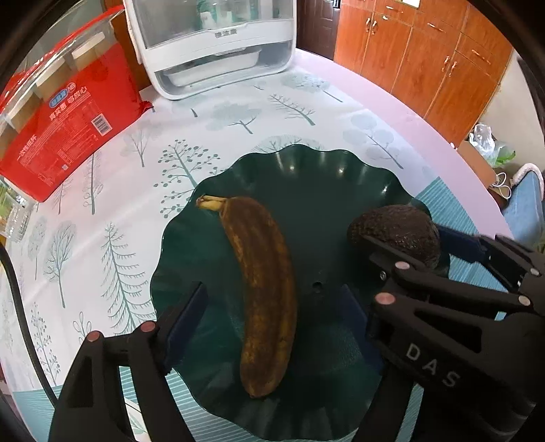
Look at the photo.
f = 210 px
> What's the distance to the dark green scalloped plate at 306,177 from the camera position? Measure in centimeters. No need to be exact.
18 cm.
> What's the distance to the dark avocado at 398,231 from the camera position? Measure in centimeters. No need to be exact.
12 cm.
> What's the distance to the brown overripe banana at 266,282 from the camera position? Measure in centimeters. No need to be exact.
12 cm.
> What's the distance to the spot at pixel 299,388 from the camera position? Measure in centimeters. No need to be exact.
11 cm.
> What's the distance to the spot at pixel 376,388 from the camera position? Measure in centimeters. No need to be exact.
11 cm.
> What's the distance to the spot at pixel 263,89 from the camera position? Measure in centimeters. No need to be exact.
28 cm.
